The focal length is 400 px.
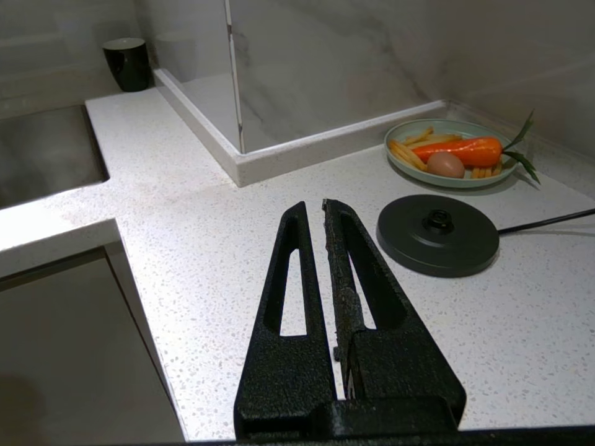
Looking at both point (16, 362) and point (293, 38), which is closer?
point (293, 38)

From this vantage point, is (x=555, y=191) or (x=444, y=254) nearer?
(x=444, y=254)

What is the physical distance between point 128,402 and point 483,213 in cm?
67.0

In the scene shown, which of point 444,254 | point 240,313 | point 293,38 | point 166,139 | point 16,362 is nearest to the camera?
point 240,313

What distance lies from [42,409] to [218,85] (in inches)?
22.72

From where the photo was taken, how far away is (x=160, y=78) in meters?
0.824

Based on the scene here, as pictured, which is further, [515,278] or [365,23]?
[365,23]

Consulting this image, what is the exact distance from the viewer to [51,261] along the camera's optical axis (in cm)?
50.9

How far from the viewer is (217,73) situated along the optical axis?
538mm

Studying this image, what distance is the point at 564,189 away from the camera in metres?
0.550

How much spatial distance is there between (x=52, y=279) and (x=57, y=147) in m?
0.472

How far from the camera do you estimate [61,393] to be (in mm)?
628

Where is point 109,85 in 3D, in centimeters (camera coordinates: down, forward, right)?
(-30.7, 88.7, -42.1)

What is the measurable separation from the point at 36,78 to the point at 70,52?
0.092 m

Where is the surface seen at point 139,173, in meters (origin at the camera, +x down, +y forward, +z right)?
(-0.074, 0.599, -0.238)

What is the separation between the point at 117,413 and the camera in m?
0.716

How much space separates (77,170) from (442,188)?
800 mm

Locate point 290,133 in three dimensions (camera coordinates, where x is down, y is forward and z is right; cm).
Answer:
(-13.0, 58.4, -1.1)

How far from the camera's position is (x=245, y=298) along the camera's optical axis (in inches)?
16.03

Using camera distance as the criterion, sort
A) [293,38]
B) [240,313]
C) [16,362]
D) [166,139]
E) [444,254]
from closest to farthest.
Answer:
[240,313]
[444,254]
[293,38]
[16,362]
[166,139]

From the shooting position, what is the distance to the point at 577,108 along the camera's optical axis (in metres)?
0.541

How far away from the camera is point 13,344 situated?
1.779ft

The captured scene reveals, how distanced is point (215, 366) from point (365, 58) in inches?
18.22
